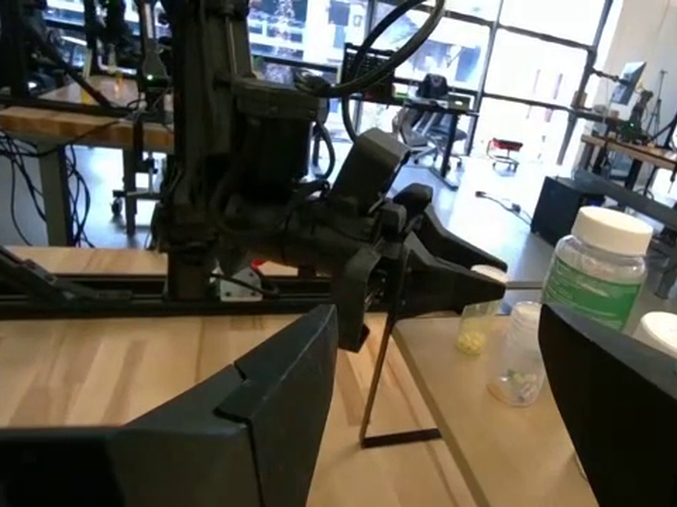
What depth would a depth sensor at the camera report for the white cap at pixel (608, 230)? (in mm) Roughly is fine.
=> About 299 mm.
100 mm wide hole, the white cap at pixel (608, 230) pass or not
Write 1 for yes and 0 for no.
=> 1
